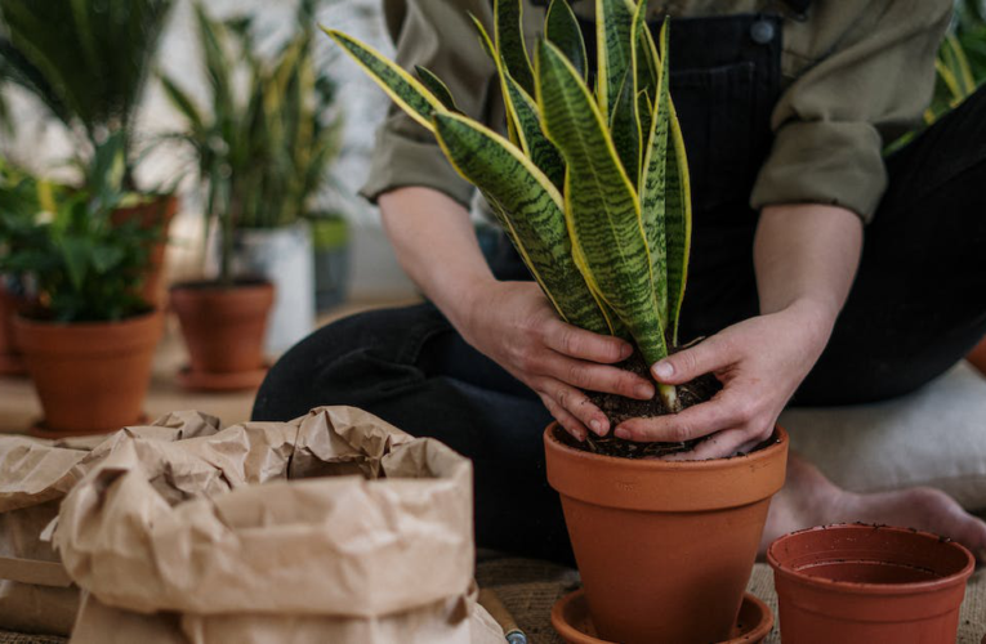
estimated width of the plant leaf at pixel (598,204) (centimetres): 4.9
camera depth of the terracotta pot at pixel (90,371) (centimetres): 177.5
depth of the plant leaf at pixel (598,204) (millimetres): 1103
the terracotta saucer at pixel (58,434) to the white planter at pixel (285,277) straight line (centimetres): 54.5
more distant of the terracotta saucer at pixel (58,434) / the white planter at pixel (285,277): white planter
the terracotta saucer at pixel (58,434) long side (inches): 5.4
